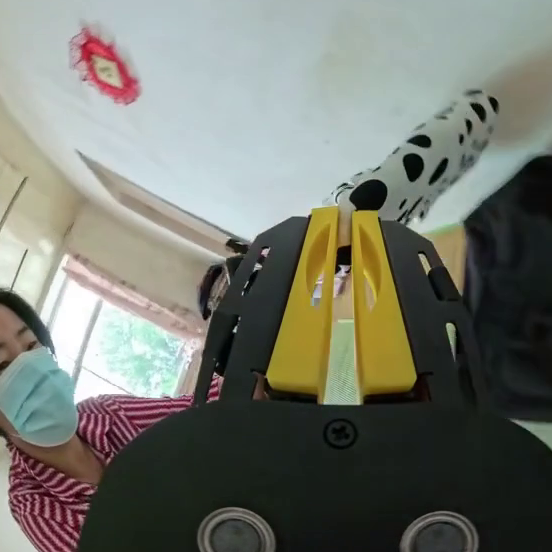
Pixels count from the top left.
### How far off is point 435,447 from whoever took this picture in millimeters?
44 mm

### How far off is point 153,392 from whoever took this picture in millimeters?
2776 mm

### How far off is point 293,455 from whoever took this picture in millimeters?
50 mm

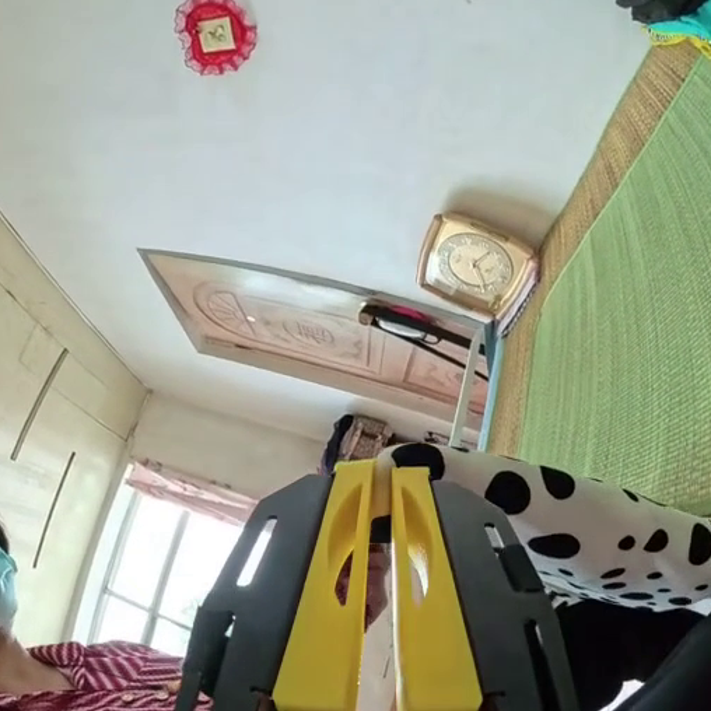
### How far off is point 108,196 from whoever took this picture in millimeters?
1263 mm

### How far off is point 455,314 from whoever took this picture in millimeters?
1269 mm

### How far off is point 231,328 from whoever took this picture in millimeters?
1909 mm

